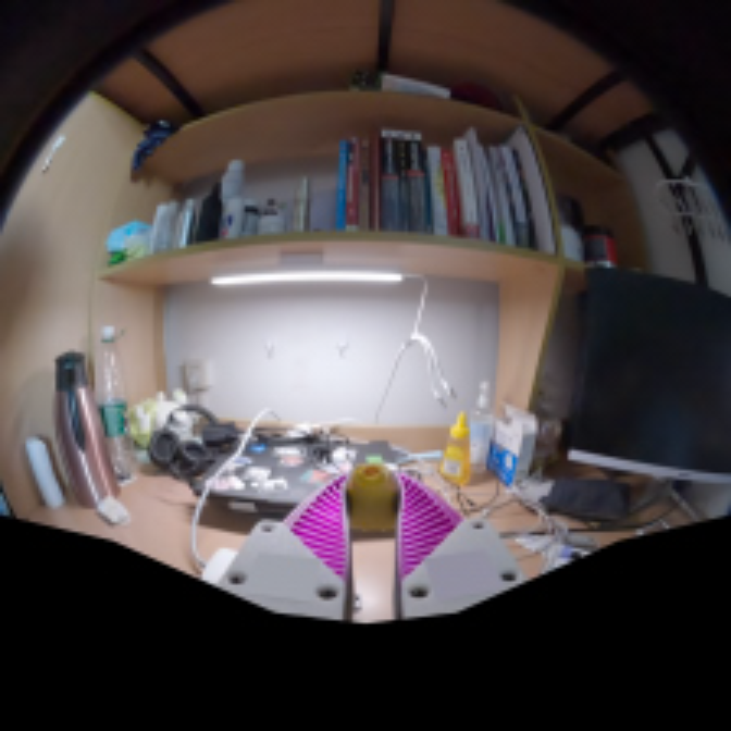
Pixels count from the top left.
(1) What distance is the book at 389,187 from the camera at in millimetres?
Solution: 447 mm
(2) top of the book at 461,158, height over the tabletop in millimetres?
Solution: 688 mm
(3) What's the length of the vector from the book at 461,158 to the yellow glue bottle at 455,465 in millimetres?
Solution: 603 mm
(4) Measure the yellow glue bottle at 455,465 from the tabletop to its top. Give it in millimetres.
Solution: 128 mm
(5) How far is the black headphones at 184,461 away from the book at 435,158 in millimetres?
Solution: 800 mm
